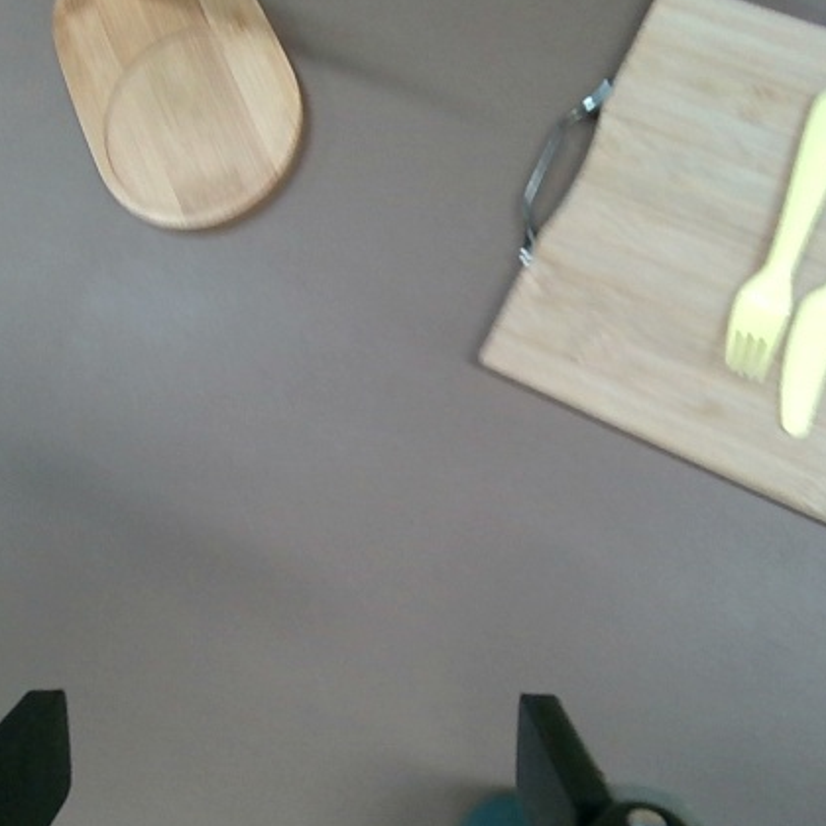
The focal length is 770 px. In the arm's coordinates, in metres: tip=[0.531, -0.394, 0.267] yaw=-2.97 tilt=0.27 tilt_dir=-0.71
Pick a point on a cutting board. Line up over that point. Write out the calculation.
Cutting board: at (612, 323)
Spot straight below the gripper: (407, 612)
Gap right in the image: about 0.116 m
Gap up in the image: about 0.155 m
Image right, in the arm's axes = (cos(yaw), sin(yaw)) = (cos(-2.97), sin(-2.97)) = (-0.985, -0.171)
Image up, in the arm's axes = (-sin(yaw), cos(yaw)) = (0.171, -0.985)
Move = gap right * image right + gap up * image up = 0.116 * (-0.985, -0.171) + 0.155 * (0.171, -0.985) = (-0.088, -0.173) m
Goal = tip + move = (0.531, -0.394) + (-0.088, -0.173) = (0.443, -0.567) m
Length of the move = sqrt((-0.088)^2 + (-0.173)^2) = 0.194 m
Lined up before the move (within 0.02 m)? 0.194 >= 0.02, so no
